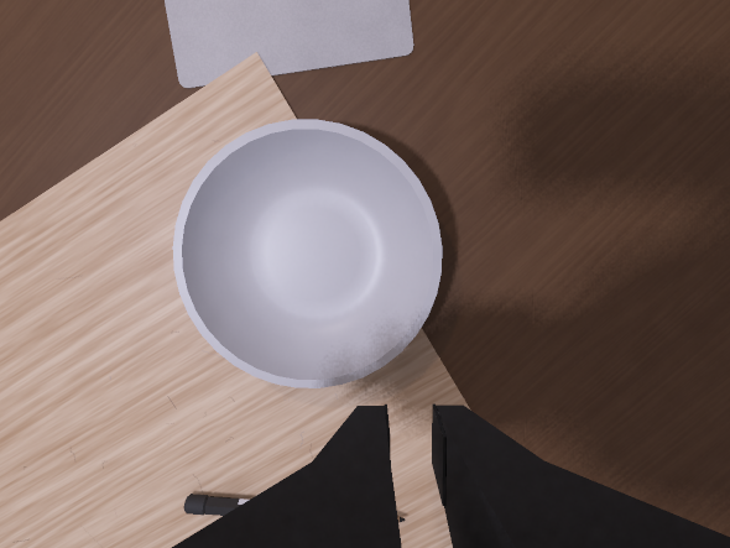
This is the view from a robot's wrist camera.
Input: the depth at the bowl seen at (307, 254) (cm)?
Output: 16.5
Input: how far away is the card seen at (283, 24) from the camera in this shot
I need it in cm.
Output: 15.9
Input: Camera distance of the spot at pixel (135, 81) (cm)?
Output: 16.2
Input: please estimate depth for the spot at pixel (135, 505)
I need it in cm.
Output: 18.2
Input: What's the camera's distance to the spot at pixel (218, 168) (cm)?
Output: 14.5
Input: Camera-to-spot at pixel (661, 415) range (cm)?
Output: 17.8
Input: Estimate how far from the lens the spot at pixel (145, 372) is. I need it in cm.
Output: 17.5
